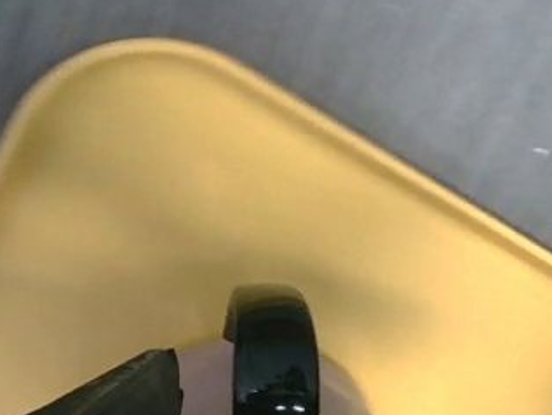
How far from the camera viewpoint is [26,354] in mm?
209

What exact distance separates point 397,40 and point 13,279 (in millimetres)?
114

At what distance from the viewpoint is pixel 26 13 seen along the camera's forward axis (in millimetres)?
183

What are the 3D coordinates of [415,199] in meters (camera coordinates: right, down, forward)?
(0.038, -0.002, 0.201)

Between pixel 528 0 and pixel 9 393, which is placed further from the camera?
pixel 9 393

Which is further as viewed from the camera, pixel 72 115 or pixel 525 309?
pixel 525 309

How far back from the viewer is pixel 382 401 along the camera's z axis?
0.22m

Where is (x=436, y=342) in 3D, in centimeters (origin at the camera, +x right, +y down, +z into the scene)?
(4.8, 4.0, 21.7)

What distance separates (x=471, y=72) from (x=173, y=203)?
8.3 cm

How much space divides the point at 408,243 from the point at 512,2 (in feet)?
0.22

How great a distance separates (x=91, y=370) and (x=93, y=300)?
0.02m

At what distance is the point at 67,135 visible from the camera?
188mm

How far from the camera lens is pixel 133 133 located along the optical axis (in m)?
0.19

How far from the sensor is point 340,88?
7.59 inches

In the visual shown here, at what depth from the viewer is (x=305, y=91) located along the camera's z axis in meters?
0.19

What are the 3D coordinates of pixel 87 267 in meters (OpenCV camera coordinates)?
(-0.047, 0.016, 0.202)

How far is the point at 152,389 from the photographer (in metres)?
0.14

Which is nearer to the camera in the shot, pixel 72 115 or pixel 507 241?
pixel 72 115

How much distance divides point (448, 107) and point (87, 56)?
88mm

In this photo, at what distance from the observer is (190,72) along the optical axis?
0.19 m

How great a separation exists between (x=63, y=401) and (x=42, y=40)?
0.10 meters
